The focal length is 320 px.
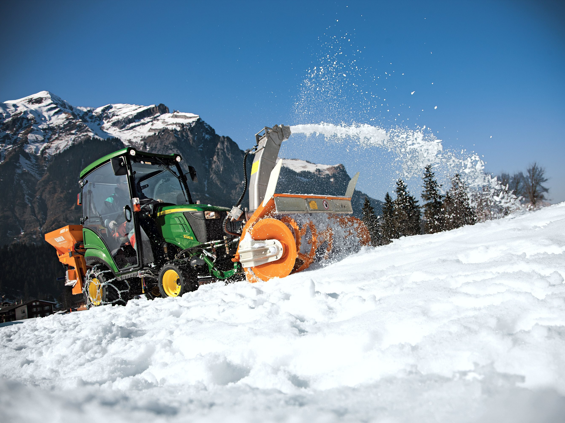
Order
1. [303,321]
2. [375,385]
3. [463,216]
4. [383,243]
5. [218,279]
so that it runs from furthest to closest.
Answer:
1. [463,216]
2. [383,243]
3. [218,279]
4. [303,321]
5. [375,385]

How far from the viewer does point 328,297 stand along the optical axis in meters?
2.58

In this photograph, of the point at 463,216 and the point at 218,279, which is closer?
the point at 218,279

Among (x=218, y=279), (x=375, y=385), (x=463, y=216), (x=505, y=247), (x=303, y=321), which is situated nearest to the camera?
(x=375, y=385)

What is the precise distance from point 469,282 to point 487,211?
40.7 metres

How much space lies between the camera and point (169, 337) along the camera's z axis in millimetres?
2249

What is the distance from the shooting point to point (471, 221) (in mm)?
32983

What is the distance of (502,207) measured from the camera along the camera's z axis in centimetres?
3580

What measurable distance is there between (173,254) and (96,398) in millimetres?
4589

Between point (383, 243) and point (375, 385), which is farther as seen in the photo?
point (383, 243)

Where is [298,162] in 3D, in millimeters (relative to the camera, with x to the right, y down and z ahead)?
(475, -1402, 9223)

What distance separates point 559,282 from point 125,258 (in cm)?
608

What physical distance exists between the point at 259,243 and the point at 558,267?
10.9ft

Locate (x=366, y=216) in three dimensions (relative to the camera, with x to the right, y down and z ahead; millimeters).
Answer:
(10941, 665, 41890)

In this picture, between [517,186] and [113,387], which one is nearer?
[113,387]

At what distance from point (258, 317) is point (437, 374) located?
1364 millimetres

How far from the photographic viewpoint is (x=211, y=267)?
522 centimetres

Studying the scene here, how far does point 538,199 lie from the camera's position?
3663cm

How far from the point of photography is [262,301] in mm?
2896

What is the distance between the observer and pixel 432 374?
50.1 inches

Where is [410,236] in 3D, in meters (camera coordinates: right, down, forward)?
(2.55, 0.50, 6.34)

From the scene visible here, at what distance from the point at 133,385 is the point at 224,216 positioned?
4293mm

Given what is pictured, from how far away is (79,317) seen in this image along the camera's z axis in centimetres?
406
